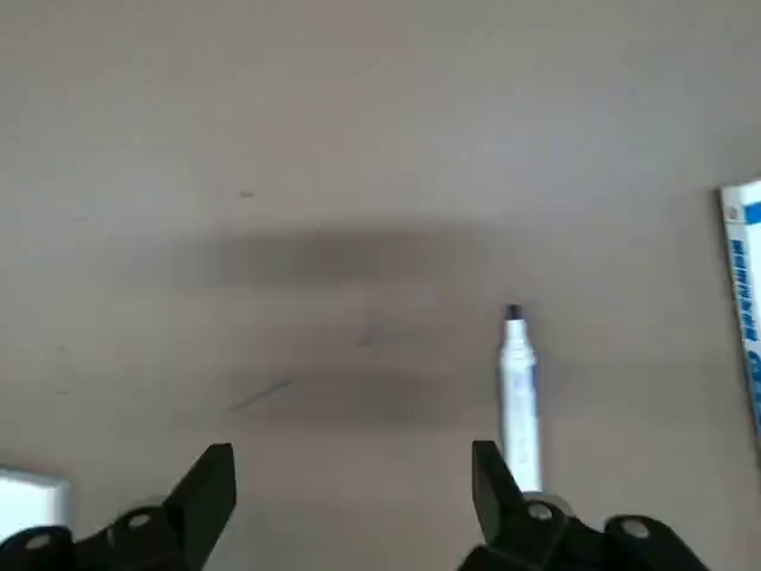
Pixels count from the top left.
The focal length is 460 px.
the marker @ x=519, y=382 left/right of gripper ... Right
the marker @ x=519, y=382 ahead of fingertips along the tool axis ... 7.9 cm
